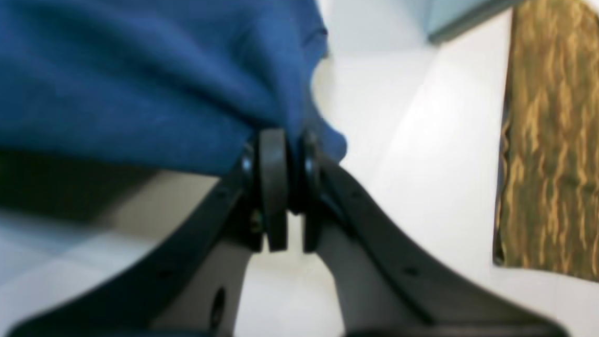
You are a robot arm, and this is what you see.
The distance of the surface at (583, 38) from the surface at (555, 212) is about 35.2 cm.
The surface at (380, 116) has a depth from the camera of 30.5 cm.
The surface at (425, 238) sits 31.4 cm from the camera.
